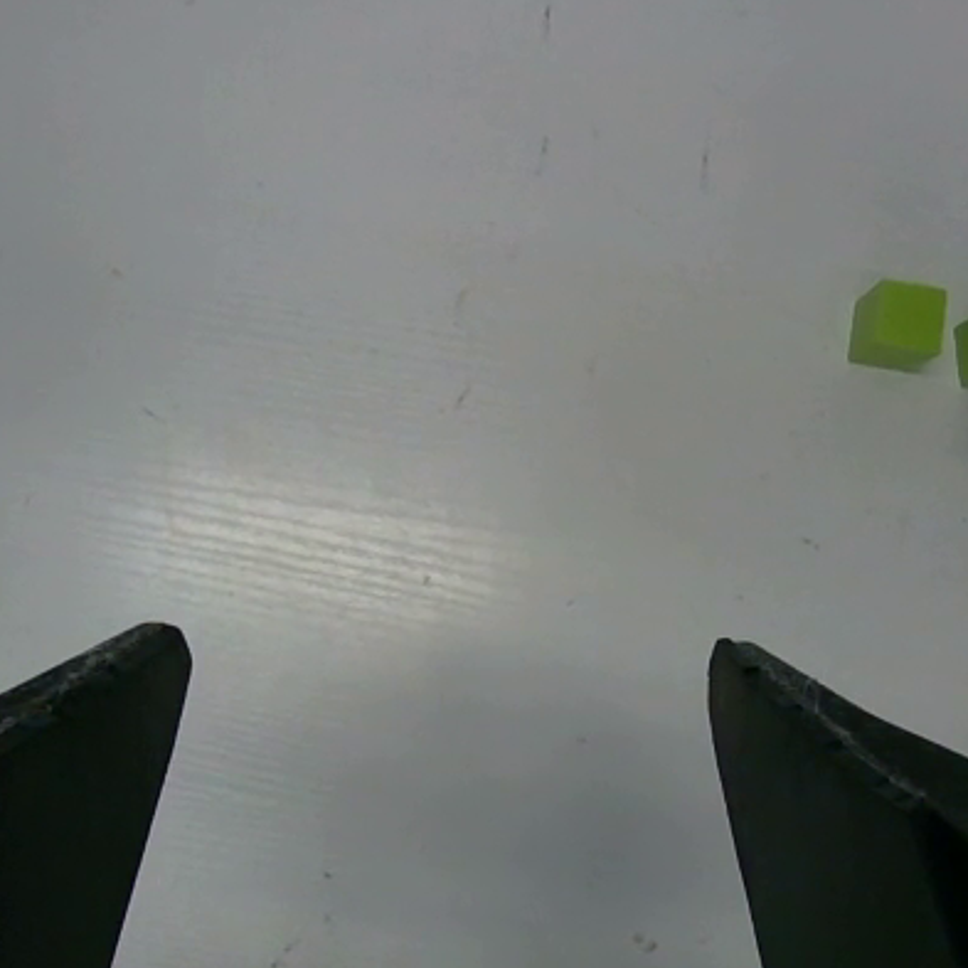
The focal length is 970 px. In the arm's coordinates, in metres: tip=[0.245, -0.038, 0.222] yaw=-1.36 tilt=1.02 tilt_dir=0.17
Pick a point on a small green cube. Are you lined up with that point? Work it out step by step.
Small green cube: at (900, 321)
Where the gripper would land if lowered straight down: (431, 668)
Offset right in the image ~ 0.170 m
Offset up in the image ~ 0.126 m
Image right, in the arm's axes = (cos(yaw), sin(yaw)) = (cos(-1.36), sin(-1.36)) = (0.209, -0.978)
Image up, in the arm's axes = (-sin(yaw), cos(yaw)) = (0.978, 0.209)
Move = offset right * image right + offset up * image up = 0.170 * (0.209, -0.978) + 0.126 * (0.978, 0.209) = (0.159, -0.140) m
Goal = tip + move = (0.245, -0.038) + (0.159, -0.140) = (0.404, -0.178) m
Distance to move = sqrt(0.159**2 + (-0.140)**2) = 0.212 m
Lined up (within 0.02 m)? 0.212 >= 0.02, so no
